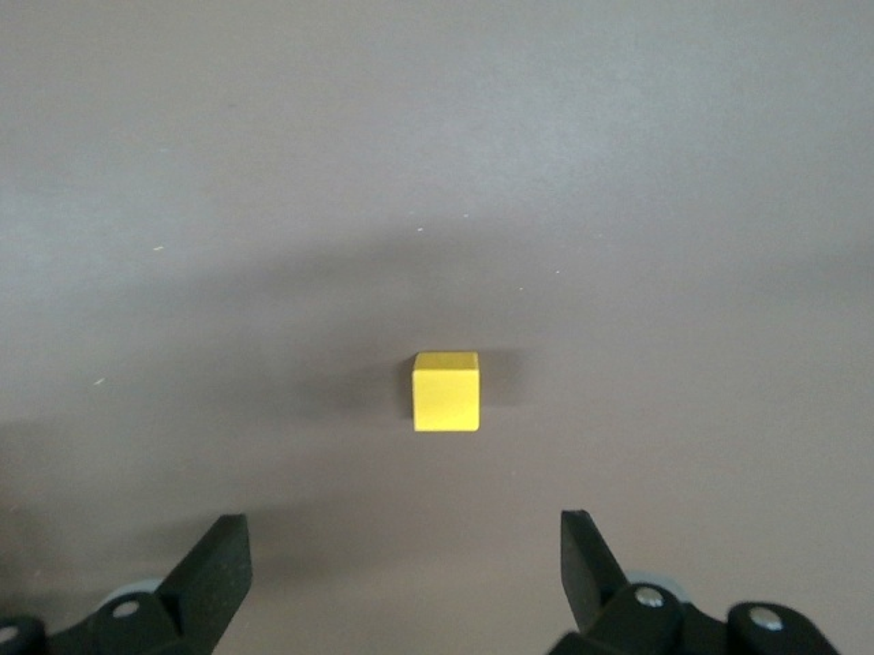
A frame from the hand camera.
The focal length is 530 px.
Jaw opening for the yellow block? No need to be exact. 0.05 m
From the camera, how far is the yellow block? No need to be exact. 0.40 m
